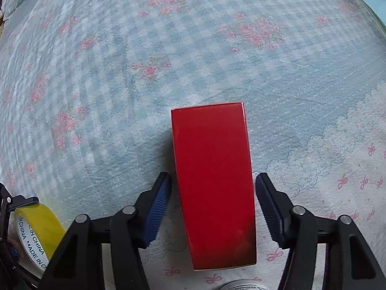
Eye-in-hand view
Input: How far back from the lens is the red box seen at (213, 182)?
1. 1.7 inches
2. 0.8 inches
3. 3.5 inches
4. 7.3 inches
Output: 3
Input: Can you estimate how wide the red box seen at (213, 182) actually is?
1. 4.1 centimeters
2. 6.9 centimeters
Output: 1
